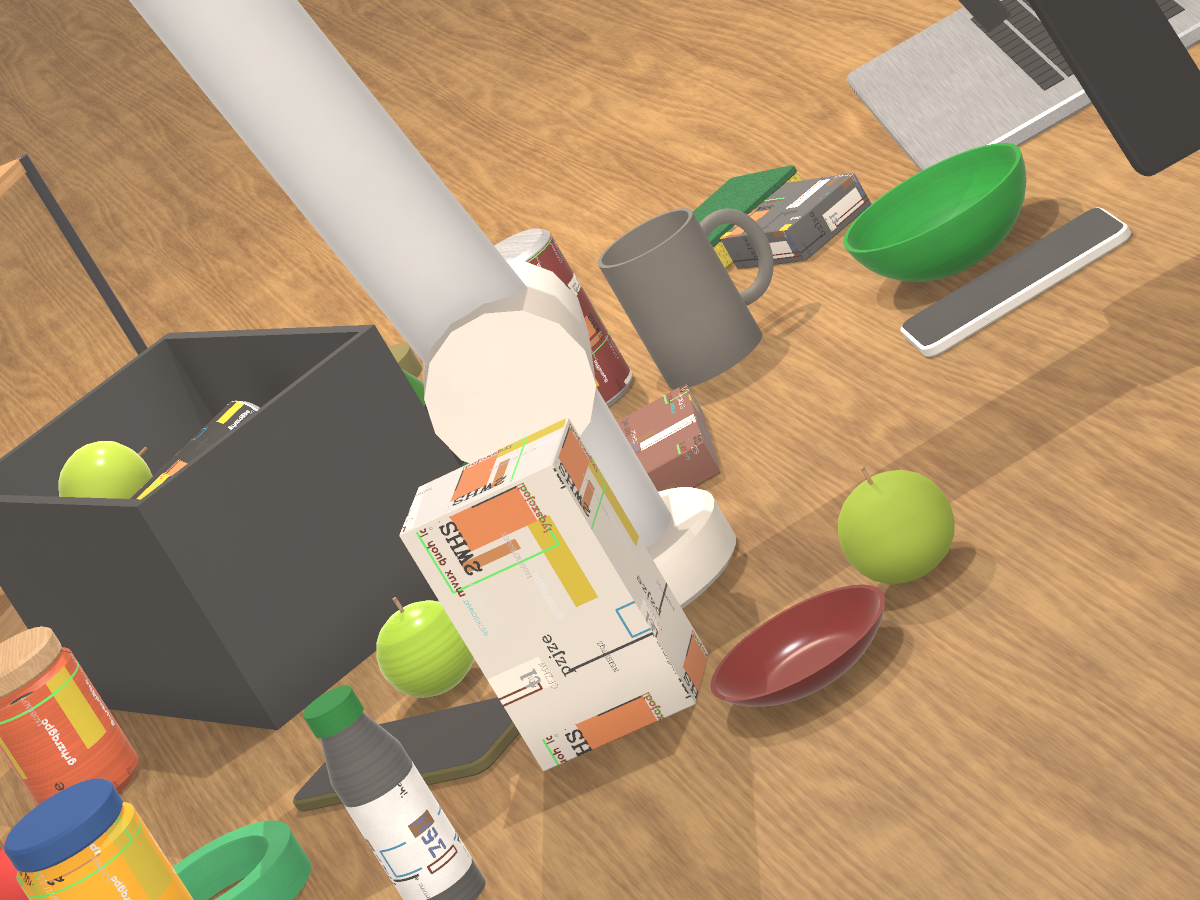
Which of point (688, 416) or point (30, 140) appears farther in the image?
point (30, 140)

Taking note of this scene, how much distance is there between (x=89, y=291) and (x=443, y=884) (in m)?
1.815

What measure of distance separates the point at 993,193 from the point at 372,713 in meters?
0.517

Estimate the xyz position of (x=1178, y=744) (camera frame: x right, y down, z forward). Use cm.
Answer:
(27.5, 14.0, 219.9)

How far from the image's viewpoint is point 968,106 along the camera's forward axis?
3246 mm

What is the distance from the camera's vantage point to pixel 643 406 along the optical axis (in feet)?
10.086

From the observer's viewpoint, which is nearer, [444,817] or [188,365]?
[444,817]

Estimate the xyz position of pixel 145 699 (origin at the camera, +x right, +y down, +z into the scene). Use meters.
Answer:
(-0.298, 0.163, 3.034)

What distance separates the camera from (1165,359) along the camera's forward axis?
2.652m

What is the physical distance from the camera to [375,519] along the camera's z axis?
2921mm

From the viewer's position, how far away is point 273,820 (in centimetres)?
267.5

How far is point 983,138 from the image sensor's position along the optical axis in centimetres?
316.1

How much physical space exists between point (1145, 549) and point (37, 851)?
0.613 m

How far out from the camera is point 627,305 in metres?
3.050

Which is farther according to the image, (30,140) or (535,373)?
(30,140)

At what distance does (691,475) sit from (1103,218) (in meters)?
0.305

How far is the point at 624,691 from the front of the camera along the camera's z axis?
8.411 ft
